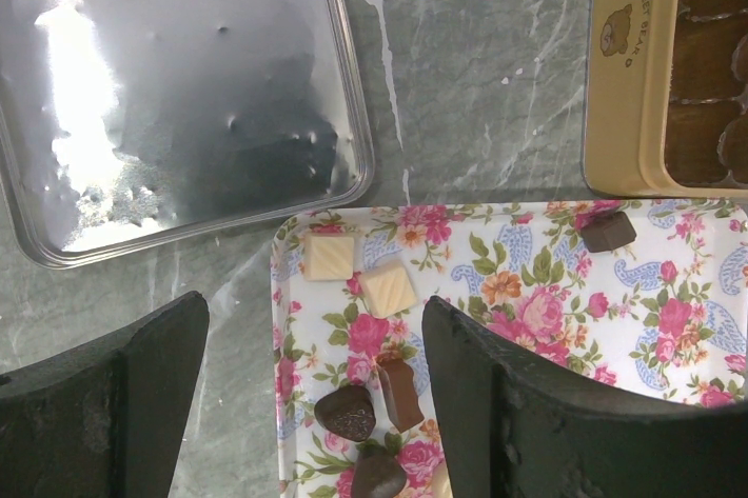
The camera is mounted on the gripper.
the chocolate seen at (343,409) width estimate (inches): 1.2
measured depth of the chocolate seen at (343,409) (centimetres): 25.0
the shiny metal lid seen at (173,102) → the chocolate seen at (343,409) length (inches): 7.4
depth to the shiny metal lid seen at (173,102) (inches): 9.4
